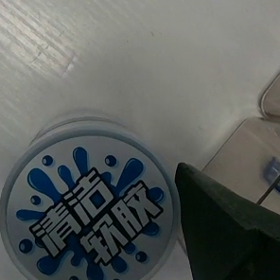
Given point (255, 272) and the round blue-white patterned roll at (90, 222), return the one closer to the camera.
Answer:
point (255, 272)
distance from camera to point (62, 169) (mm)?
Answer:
125 mm
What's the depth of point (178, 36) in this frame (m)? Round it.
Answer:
0.19 m
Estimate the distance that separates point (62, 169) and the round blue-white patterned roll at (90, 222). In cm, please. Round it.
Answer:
2 cm
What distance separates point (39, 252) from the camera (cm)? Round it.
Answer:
13 cm
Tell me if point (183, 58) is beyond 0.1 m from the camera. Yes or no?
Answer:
yes
